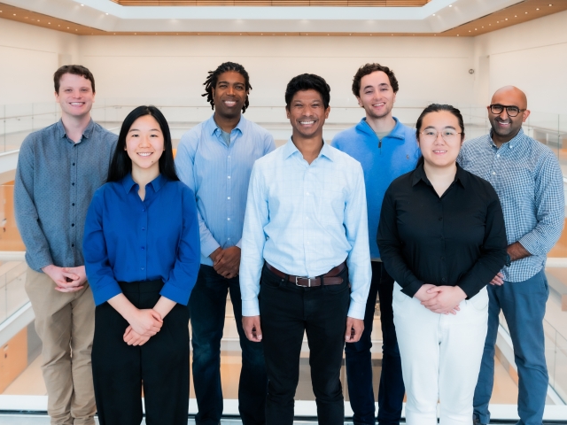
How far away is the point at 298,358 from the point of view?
2.55 meters

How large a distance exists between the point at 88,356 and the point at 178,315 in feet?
2.26

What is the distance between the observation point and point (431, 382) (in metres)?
2.47

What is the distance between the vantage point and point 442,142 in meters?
2.44

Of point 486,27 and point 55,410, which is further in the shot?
point 486,27

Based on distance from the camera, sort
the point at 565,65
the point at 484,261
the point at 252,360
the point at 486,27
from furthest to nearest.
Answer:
the point at 486,27 > the point at 565,65 > the point at 252,360 > the point at 484,261

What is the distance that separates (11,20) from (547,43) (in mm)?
16638

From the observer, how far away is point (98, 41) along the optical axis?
943 inches

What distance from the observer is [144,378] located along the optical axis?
2.37 metres

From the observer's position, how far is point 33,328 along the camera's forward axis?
519 cm

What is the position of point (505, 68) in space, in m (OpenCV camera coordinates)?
(7.67, -4.98, 20.43)

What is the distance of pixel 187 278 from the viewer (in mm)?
2382

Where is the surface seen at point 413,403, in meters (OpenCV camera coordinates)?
(0.55, 0.81, 2.51)

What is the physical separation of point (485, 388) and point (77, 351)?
2.01m

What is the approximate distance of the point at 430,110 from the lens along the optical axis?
2540 mm

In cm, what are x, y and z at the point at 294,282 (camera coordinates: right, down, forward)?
(5, 29, 249)

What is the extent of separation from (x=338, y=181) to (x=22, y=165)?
56.6 inches

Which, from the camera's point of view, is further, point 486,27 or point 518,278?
point 486,27

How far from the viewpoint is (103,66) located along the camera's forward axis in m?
24.0

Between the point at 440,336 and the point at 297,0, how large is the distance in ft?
62.2

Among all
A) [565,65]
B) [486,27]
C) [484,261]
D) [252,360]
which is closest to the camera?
[484,261]

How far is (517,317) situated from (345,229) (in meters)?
0.96

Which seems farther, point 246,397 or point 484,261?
point 246,397
